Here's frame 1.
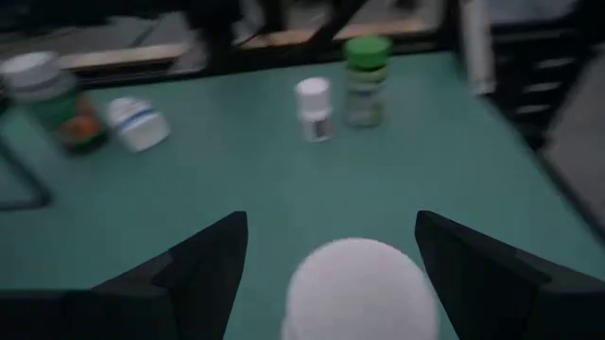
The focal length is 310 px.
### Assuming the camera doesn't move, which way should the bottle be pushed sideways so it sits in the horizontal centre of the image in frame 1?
right

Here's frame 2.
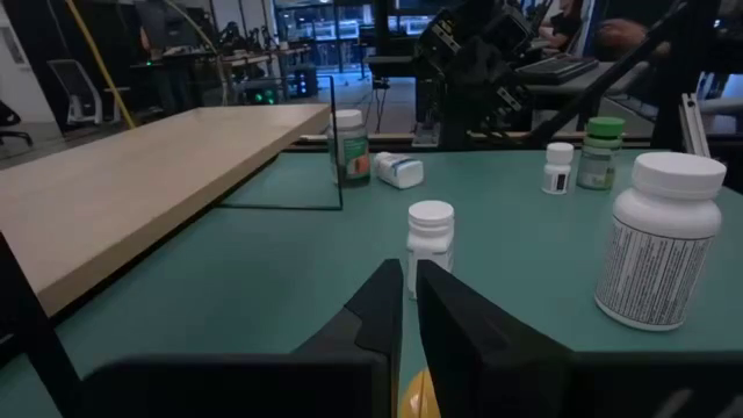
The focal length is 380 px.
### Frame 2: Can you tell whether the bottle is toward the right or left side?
right

